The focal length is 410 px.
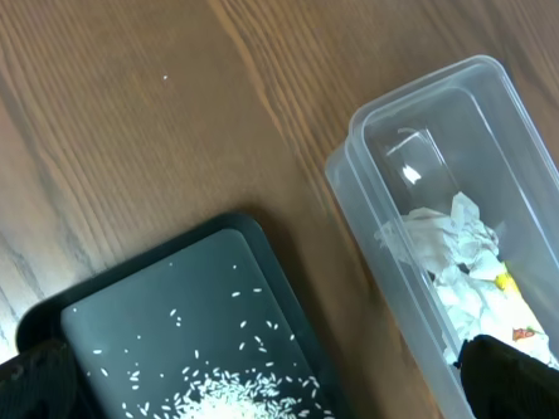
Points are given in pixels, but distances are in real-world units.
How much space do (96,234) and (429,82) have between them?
10.93 inches

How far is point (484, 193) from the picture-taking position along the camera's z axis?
363mm

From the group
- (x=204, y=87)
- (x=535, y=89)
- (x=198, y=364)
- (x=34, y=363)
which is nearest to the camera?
(x=34, y=363)

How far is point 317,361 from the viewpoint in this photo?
34.5 cm

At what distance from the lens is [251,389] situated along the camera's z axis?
0.331 metres

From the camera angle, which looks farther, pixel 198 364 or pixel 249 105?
pixel 249 105

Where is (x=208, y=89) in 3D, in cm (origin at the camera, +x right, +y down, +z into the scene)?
(-6.3, -10.5, 35.9)

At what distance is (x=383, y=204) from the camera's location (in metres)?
0.278

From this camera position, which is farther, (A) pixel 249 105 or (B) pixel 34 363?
(A) pixel 249 105

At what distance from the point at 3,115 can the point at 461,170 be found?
392 millimetres

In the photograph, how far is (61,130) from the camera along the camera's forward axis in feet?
1.076

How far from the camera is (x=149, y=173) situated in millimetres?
339

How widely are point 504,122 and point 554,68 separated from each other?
194 mm

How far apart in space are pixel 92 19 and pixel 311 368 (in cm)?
35.2

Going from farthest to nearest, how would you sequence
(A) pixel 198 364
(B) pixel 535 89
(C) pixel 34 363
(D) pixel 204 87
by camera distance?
1. (B) pixel 535 89
2. (D) pixel 204 87
3. (A) pixel 198 364
4. (C) pixel 34 363

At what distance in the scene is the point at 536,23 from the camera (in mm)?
444

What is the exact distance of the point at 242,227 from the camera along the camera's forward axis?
0.343 m

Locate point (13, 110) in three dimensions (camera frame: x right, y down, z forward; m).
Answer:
(-0.216, -0.081, 0.322)

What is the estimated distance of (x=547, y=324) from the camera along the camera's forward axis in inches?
14.37

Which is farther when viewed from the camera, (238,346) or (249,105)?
(249,105)

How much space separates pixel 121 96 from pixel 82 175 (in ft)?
0.246

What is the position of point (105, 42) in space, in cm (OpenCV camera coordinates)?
(-15.0, -14.4, 34.5)

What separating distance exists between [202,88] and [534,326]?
359 millimetres
